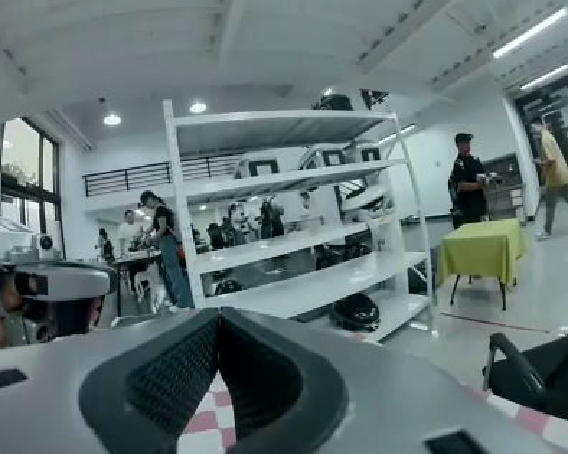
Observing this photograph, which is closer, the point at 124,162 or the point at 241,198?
the point at 241,198

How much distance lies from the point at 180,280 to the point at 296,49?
305.6cm

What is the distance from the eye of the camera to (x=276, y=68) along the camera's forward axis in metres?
1.983

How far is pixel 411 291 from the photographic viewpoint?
2576 mm

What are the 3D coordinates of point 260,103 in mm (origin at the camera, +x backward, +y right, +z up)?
(-6007, -565, 3743)

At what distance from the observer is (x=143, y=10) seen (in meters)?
0.921

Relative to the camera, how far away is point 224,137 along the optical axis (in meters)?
1.469

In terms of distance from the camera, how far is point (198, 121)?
1.098m

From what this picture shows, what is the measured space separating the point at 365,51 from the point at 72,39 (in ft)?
10.319

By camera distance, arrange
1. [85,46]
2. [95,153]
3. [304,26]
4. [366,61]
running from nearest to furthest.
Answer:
[85,46] → [304,26] → [366,61] → [95,153]

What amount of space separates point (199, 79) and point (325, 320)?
248.6 centimetres

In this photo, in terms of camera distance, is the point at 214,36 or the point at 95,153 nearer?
the point at 214,36

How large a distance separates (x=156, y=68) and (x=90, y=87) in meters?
0.652

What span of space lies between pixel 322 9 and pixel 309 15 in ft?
0.437

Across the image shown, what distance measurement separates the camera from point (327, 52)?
2174 mm

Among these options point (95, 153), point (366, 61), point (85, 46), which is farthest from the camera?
point (95, 153)

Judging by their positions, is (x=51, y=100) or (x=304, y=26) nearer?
(x=51, y=100)

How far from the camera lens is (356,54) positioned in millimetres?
2314

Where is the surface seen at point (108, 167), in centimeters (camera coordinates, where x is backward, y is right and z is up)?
(-531.6, -552.2, 185.2)

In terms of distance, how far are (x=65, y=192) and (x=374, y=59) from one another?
7.743 metres

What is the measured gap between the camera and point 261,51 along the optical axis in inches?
73.76

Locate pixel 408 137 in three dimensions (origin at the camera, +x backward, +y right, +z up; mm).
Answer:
(-5156, 3218, 2106)

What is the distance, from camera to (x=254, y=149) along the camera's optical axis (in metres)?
1.927
